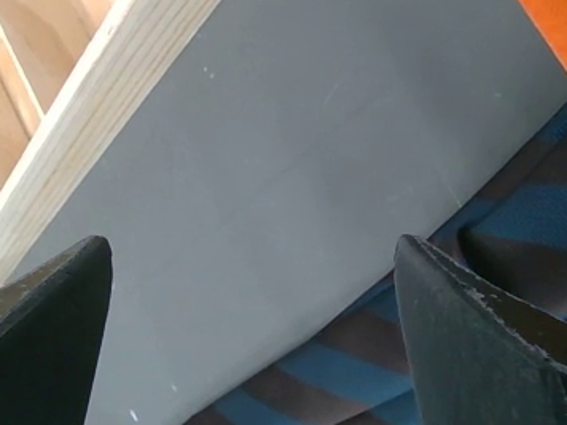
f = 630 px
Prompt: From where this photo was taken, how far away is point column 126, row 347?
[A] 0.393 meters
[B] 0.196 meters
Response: [A] 0.393 meters

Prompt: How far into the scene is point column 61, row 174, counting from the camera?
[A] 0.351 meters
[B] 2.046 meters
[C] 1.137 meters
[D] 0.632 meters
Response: [A] 0.351 meters

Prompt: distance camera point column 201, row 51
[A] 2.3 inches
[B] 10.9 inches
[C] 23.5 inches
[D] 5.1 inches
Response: [B] 10.9 inches

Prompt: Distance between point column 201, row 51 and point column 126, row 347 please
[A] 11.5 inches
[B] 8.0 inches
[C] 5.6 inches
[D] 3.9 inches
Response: [B] 8.0 inches

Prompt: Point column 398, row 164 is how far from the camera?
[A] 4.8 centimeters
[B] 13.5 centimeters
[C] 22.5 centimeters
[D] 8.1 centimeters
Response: [C] 22.5 centimeters

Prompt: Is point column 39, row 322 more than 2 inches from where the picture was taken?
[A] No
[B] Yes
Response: [B] Yes

